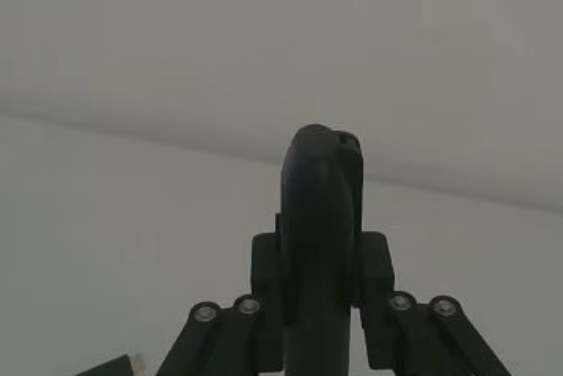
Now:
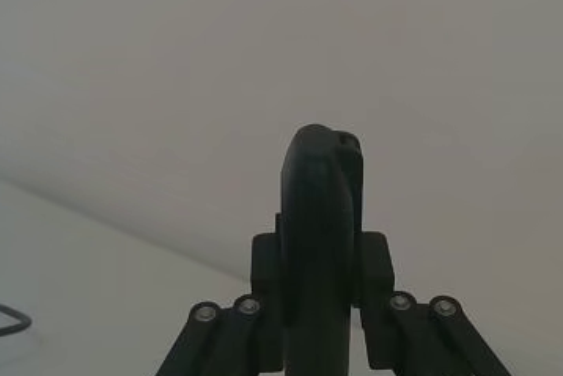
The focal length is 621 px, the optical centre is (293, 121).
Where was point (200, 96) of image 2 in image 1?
out of view
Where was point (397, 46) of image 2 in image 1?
out of view
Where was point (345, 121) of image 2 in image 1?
out of view
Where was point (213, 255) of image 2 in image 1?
[82, 119]
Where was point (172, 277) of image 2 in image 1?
[45, 138]
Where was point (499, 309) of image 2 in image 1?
[321, 112]
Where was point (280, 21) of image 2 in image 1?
out of view
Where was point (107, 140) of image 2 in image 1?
out of view
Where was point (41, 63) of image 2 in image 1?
out of view
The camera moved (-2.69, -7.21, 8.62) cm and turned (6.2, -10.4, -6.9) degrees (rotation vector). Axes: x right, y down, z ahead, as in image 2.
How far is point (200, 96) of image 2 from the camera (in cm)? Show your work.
In image 1: out of view, so can't triangulate
Depth ~ 51.1 cm
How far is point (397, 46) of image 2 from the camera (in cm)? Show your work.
In image 1: out of view, so can't triangulate
Depth ~ 41.3 cm
